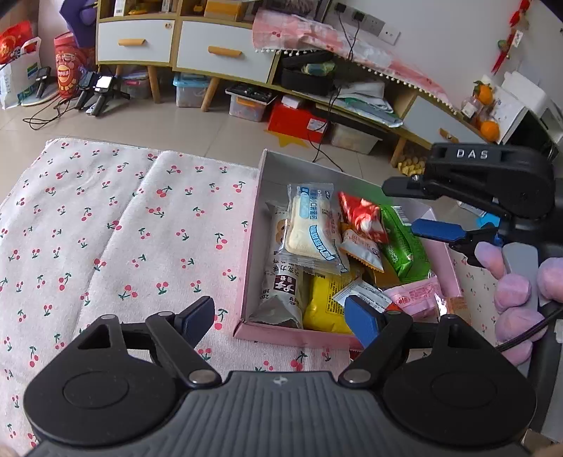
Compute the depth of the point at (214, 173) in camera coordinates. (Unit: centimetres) 30.0 cm
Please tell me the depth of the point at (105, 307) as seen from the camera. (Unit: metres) 0.177 m
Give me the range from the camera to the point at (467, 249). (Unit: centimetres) 18.1 cm
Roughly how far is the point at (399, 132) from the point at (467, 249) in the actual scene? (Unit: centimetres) 92.3 cm
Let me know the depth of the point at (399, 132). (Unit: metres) 0.922 m
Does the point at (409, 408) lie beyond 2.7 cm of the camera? Yes
